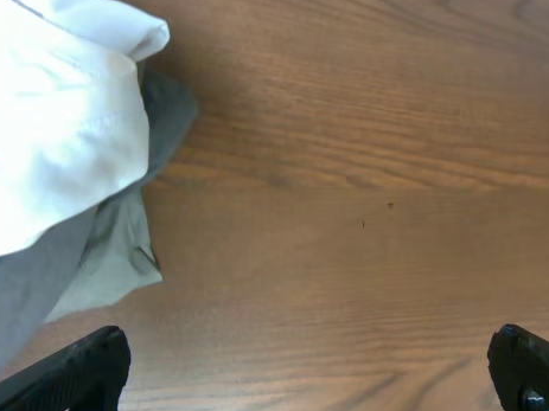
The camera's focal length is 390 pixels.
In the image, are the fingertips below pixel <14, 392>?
No.

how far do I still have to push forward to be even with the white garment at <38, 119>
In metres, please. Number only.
0.108

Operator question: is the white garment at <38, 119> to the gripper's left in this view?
Yes.

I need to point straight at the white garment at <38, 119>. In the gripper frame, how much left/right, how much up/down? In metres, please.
0.127 to the left, then 0.032 up

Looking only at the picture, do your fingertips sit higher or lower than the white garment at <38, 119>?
Lower.

